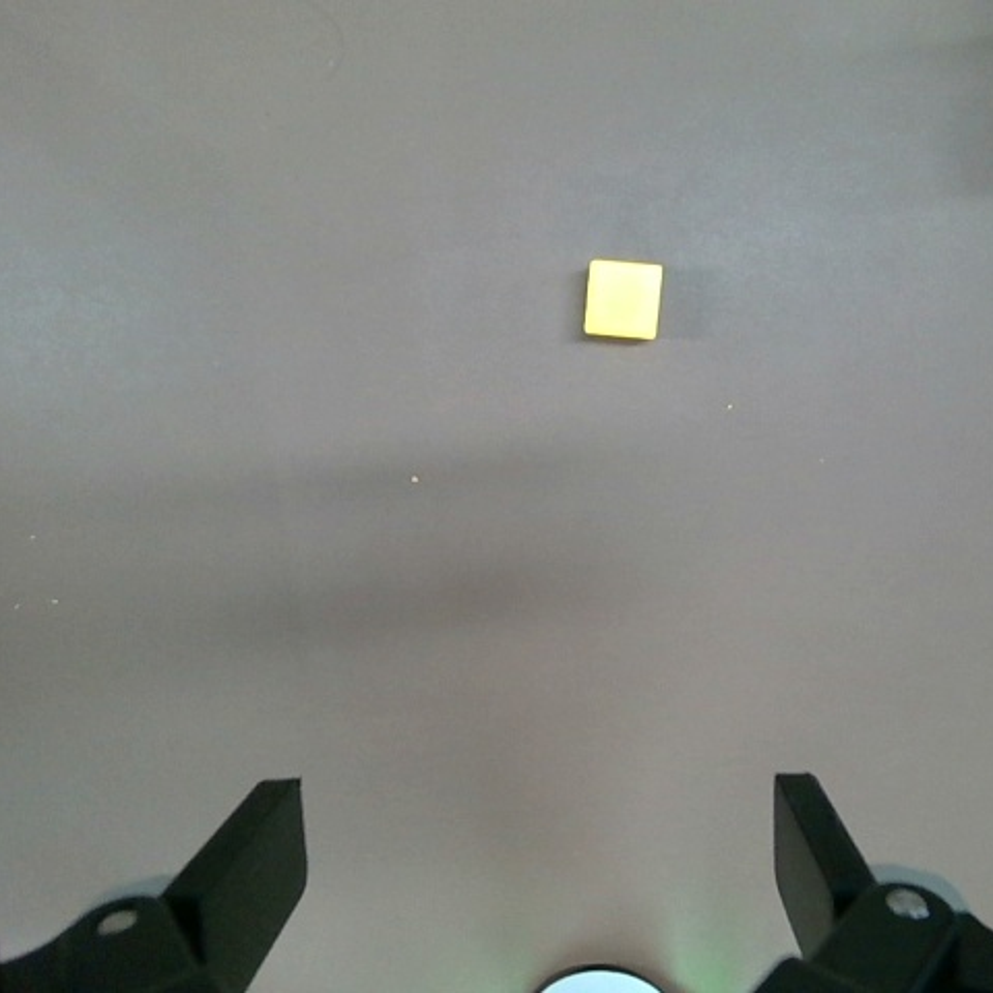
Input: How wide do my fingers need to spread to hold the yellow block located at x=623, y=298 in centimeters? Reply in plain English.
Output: A gripper closing on the yellow block located at x=623, y=298 needs an opening of about 5.3 cm.
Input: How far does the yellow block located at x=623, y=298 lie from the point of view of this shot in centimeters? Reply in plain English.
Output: From the look of it, the yellow block located at x=623, y=298 is 54.3 cm from the camera.
